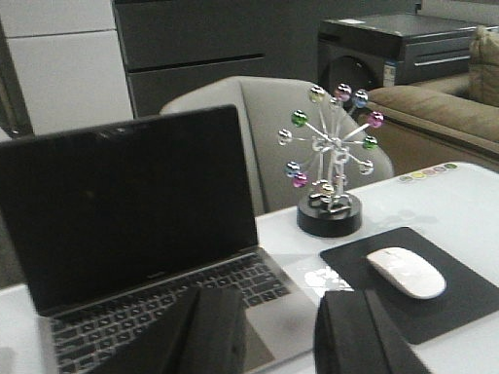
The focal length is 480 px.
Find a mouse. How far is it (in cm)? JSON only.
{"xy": [407, 272], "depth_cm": 61.0}
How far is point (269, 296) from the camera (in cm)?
59.7
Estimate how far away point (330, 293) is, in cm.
10.8
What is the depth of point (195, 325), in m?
0.098
